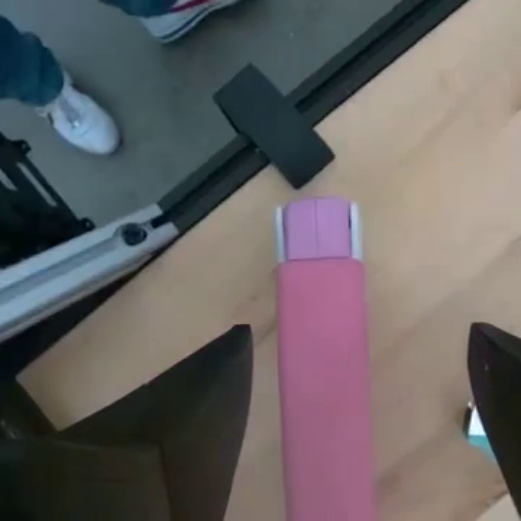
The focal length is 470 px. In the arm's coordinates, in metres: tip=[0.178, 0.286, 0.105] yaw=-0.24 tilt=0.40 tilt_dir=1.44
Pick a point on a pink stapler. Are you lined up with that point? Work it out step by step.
Pink stapler: pixel (324, 361)
Going straight down, the gripper lands at: (355, 317)
Error right in the image ≈ -0.011 m
Error up in the image ≈ -0.016 m
Image right, in the arm's axes = (cos(yaw), sin(yaw)) = (cos(-0.24), sin(-0.24)) = (0.971, -0.238)
Image up, in the arm's axes = (-sin(yaw), cos(yaw)) = (0.238, 0.971)
Move = error right × image right + error up × image up = -0.011 × (0.971, -0.238) + (-0.016) × (0.238, 0.971) = (-0.014, -0.013) m
Goal = tip + move = (0.178, 0.286) + (-0.014, -0.013) = (0.164, 0.273) m
Distance to move = √((-0.014)² + (-0.013)²) = 0.019 m
Lined up (within 0.02 m)? 0.019 < 0.02, so yes
